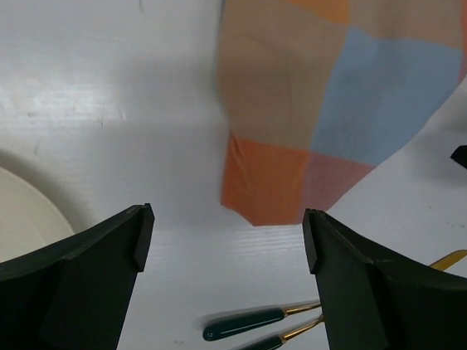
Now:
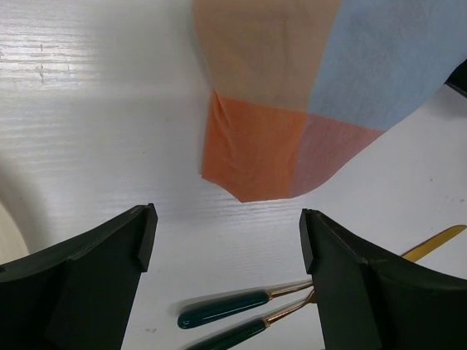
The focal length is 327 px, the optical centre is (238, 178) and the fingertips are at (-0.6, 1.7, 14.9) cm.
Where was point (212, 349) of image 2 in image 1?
out of view
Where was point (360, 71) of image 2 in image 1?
[352, 117]
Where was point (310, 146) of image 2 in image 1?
[315, 177]
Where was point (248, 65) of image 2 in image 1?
[260, 113]
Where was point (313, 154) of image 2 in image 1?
[317, 184]
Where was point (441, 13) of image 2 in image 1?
[417, 70]
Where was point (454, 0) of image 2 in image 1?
[427, 60]
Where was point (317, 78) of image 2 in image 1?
[317, 122]
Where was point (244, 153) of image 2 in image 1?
[257, 184]
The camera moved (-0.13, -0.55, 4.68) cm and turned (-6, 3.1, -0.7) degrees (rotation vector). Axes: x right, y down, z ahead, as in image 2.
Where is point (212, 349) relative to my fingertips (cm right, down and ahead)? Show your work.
Same point in image 1: out of view, so can't triangulate
Estimated depth ≈ 29.6 cm
Right of the camera = (x − centre x) × depth / focal length = (212 − 238) × 29.6 / 327 = -2.4 cm
Down from the camera = (y − centre y) × depth / focal length = (349 − 178) × 29.6 / 327 = 15.5 cm
From the fingertips = (right, down, depth) − fingertips = (-2.4, 15.5, 29.6) − (-0.6, 1.7, 14.9) = (-1.8, 13.8, 14.7) cm
Between the fingers? no
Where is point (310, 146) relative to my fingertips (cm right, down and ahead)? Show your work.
Same point in image 1: (315, 177)
Lens distortion: small
With the camera's turn undone = (315, 177) rotated by (6, -3.1, 0.7) degrees = (297, 144)
Parallax in x = 297 − 310 = -13 px
Pixels from centre = 297 − 238 = 59 px
Depth = (focal length × move right − pixels from centre × move ahead) / parallax = (327 × (-0.13) − 59 × 4.68) / (-13) = (-42.51 − 276.12) / (-13) = -318.63 / (-13) = 24.5 cm
Right of the camera = (x − centre x) × depth / focal length = (310 − 238) × 24.5 / 327 = 5.4 cm
Down from the camera = (y − centre y) × depth / focal length = (146 − 178) × 24.5 / 327 = -2.4 cm
From the fingertips = (right, down, depth) − fingertips = (5.4, -2.4, 24.5) − (-0.6, 1.7, 14.9) = (6.0, -4.1, 9.6) cm
Between the fingers? no
